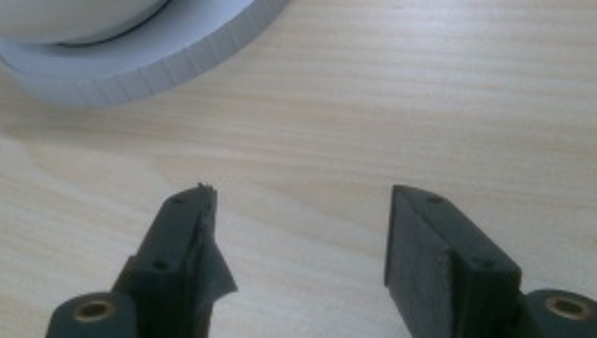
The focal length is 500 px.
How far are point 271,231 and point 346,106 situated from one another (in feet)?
0.18

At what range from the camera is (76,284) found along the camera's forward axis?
0.537 ft

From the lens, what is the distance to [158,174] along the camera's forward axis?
0.605ft

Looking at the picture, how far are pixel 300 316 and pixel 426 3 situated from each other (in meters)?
0.14

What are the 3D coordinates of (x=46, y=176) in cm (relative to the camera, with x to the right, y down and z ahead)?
(-10.3, 0.3, 19.6)

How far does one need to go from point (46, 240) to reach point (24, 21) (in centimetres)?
8.1

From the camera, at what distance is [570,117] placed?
6.48 inches

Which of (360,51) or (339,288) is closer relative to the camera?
(339,288)

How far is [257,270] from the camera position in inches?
6.07

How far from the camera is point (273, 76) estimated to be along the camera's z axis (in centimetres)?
20.3

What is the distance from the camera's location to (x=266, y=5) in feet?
0.71

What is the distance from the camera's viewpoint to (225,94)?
0.20 meters

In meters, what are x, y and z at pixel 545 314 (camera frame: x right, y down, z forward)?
(0.033, 0.019, 0.068)

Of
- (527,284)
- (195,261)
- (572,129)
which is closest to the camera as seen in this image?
(195,261)

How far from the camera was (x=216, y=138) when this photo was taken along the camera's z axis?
0.19 metres

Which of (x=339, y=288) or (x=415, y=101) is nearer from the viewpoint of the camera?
(x=339, y=288)

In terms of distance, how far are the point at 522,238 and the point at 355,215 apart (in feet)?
0.16

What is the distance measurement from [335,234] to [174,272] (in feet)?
0.30

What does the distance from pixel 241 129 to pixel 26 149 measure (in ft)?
0.32

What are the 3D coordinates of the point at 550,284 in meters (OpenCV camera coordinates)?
(0.066, 0.031, 0.136)

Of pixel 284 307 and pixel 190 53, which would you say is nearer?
pixel 284 307

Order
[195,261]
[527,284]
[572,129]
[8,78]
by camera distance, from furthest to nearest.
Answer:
[8,78]
[572,129]
[527,284]
[195,261]

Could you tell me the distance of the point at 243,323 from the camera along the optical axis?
14.5cm
